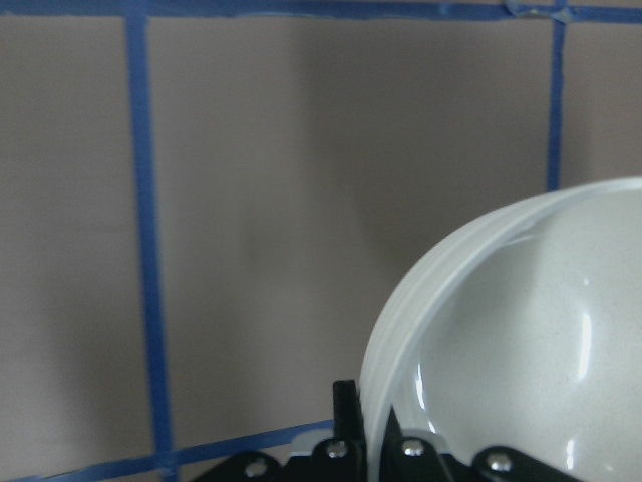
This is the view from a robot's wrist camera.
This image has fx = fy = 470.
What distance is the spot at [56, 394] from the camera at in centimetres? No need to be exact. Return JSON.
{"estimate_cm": 23}

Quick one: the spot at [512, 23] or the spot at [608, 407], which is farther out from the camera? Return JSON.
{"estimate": "spot at [512, 23]"}

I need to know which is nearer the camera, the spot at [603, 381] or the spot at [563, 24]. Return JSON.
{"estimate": "spot at [603, 381]"}

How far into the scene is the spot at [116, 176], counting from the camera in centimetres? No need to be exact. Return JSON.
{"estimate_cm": 23}

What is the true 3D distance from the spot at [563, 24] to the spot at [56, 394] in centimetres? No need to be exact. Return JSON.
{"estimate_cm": 35}

